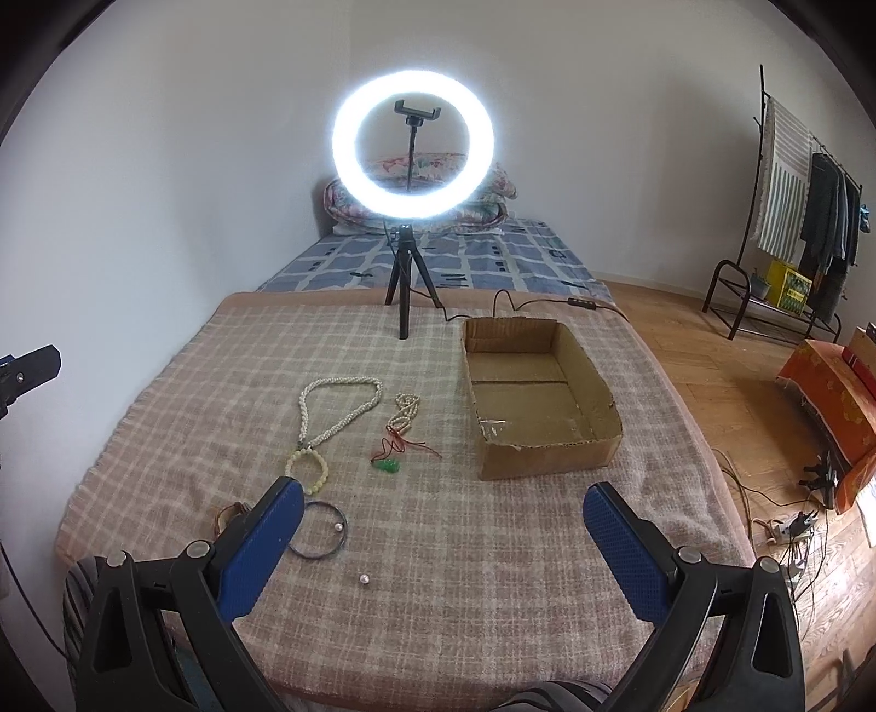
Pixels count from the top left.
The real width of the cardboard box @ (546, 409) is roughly 183 mm.
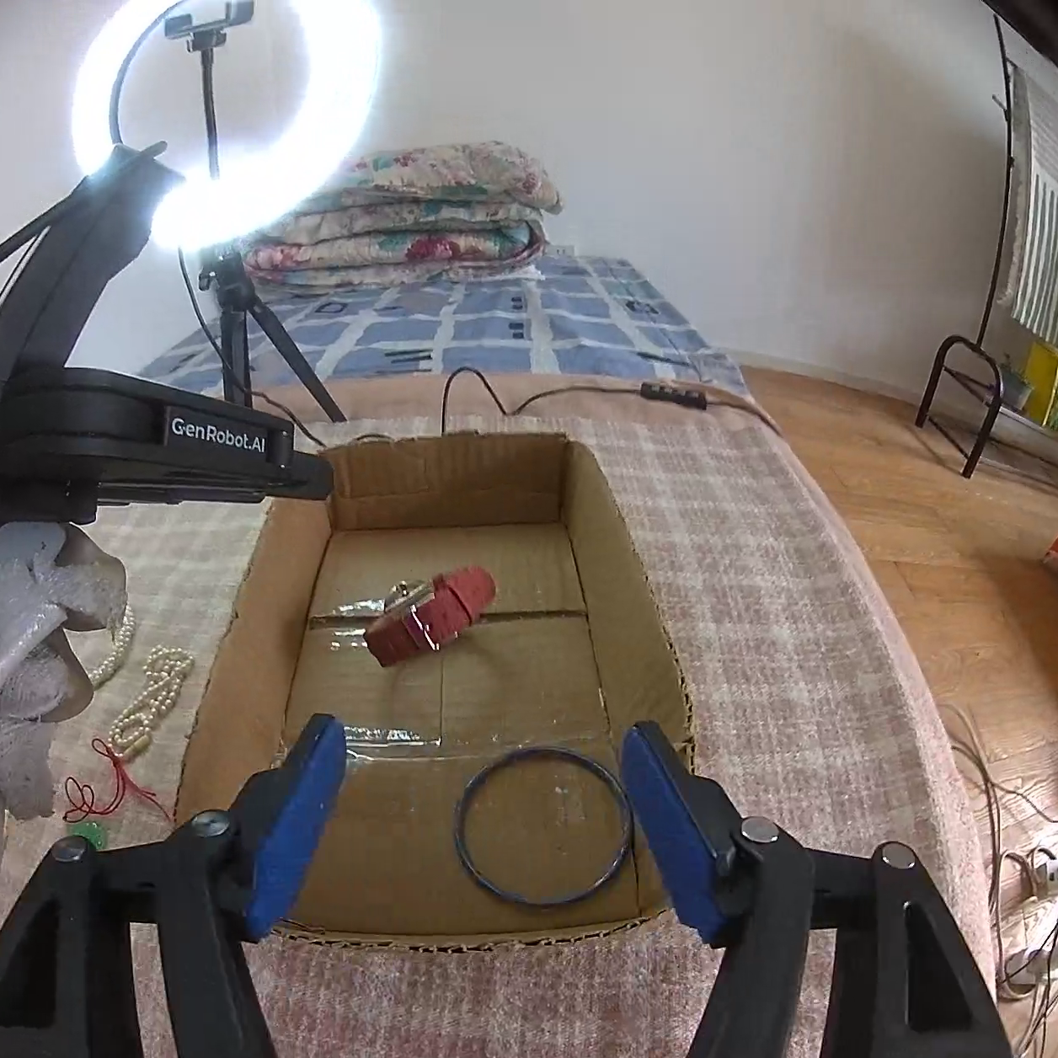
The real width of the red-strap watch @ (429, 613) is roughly 31 mm.
